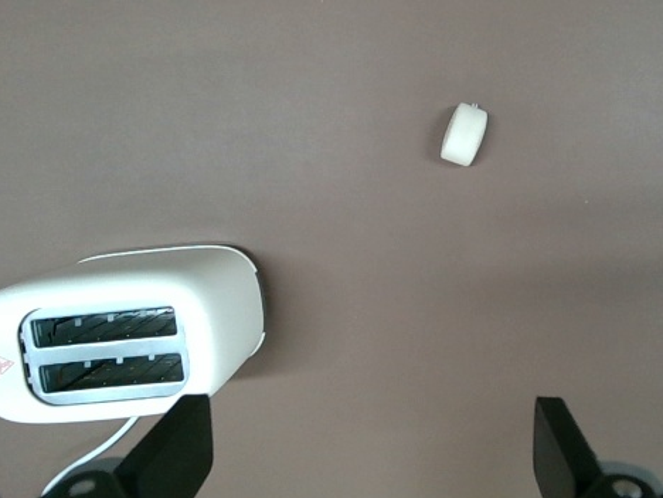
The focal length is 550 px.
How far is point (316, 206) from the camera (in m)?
0.623
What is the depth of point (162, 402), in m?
0.496
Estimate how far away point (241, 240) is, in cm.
62.8
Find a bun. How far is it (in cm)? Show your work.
Position in the image: (465, 136)
Edges: (454, 164), (474, 103)
Apparent size = sqrt((474 - 454)^2 + (164 - 103)^2) = 64 px
Physical size: about 6.8 cm
Distance = focal length * physical size / apparent size = 550 * 6.8 / 64 = 58.4 cm
